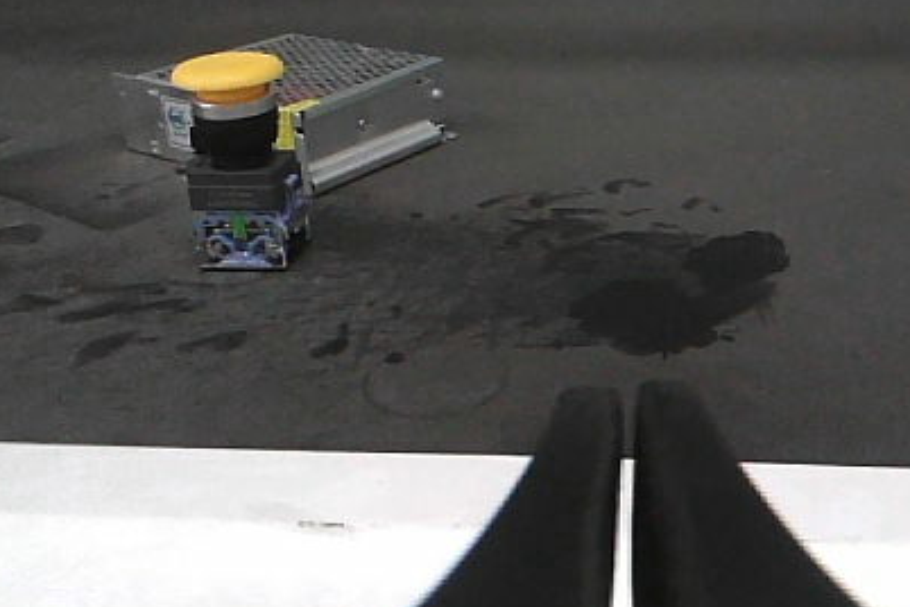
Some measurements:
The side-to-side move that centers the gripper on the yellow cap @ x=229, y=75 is 0.136 m left.
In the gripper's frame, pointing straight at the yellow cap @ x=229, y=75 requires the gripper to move down.
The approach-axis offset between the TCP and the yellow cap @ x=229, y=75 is 0.284 m.
